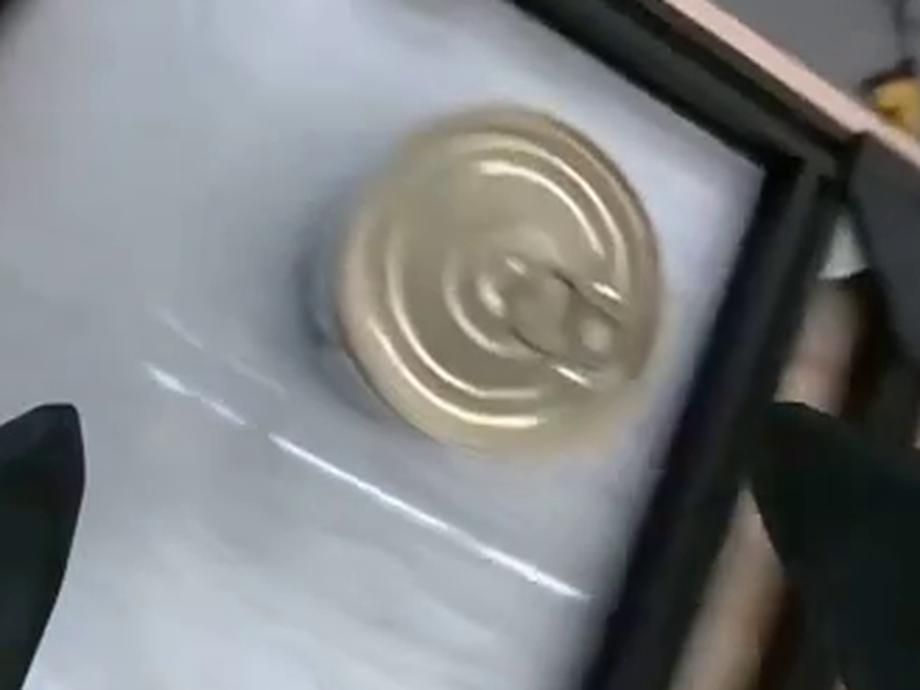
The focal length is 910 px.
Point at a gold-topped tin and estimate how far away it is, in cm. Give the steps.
Position in the image: (499, 280)
Edge pixels: (494, 107), (494, 451)
Span in the image = 451 - 107 = 344 px
Actual span: about 8.3 cm
Distance = focal length * actual span / span in the image = 910 * 8.3 / 344 = 22.0 cm
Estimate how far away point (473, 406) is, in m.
0.21
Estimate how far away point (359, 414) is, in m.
0.25
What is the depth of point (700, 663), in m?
0.26
